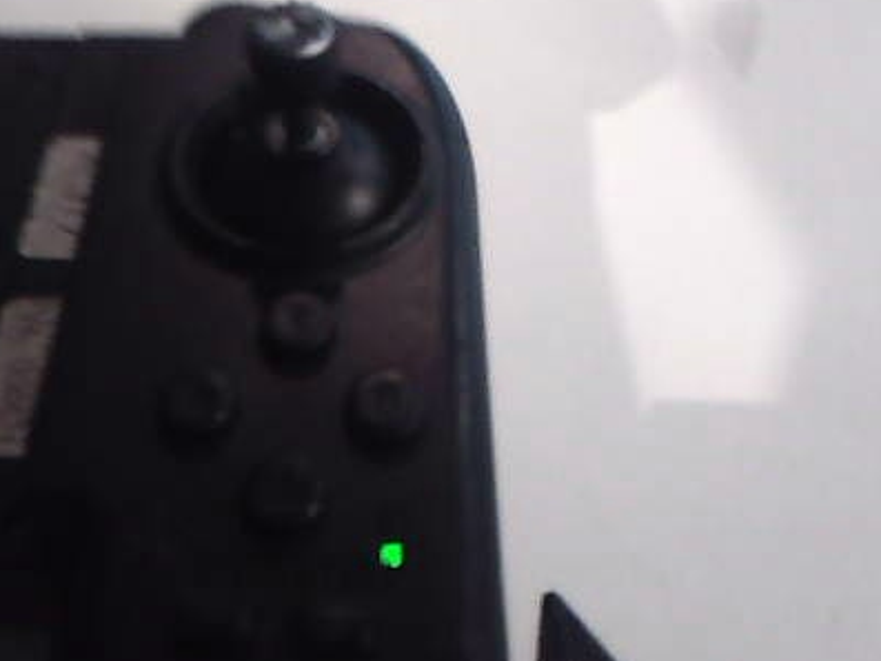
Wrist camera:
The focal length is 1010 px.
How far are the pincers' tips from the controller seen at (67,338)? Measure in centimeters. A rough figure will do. 3 centimeters
